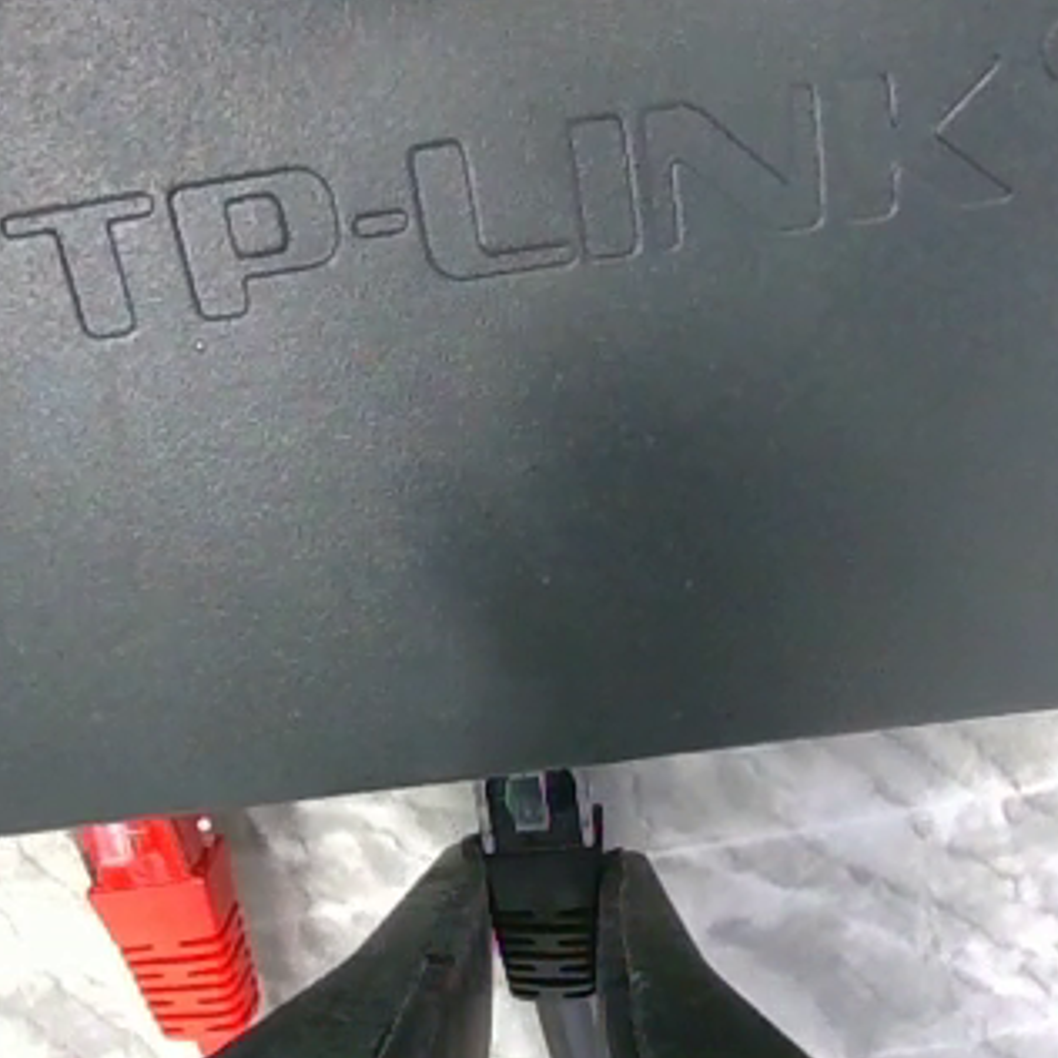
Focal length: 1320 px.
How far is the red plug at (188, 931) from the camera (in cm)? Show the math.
Actual size ≈ 1.3 cm
Edges: (120, 946), (241, 920)
Apparent size = √((241 - 120)² + (946 - 920)²) = 124 px
Distance = focal length × actual size / apparent size = 1320 × 1.3 / 124 = 13.8 cm
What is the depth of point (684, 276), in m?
0.103
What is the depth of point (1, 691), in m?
0.119
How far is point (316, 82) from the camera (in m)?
0.098
